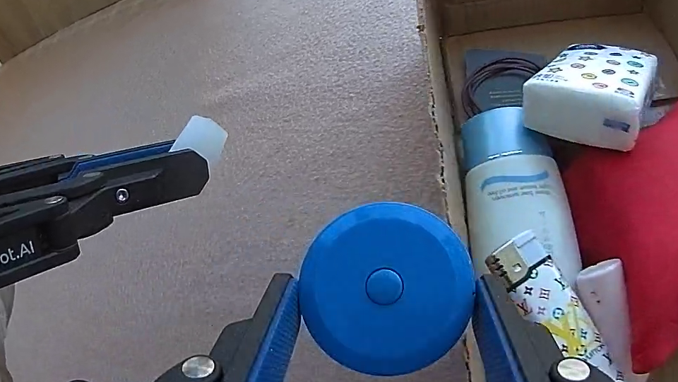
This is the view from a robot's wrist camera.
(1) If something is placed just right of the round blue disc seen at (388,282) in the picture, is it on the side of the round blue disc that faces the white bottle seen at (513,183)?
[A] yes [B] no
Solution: A
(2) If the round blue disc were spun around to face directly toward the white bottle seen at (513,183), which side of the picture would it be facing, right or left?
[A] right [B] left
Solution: A
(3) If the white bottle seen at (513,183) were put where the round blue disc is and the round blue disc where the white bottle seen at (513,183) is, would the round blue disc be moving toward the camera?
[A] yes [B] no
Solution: B
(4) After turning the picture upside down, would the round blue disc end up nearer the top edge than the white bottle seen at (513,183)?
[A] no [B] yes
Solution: B
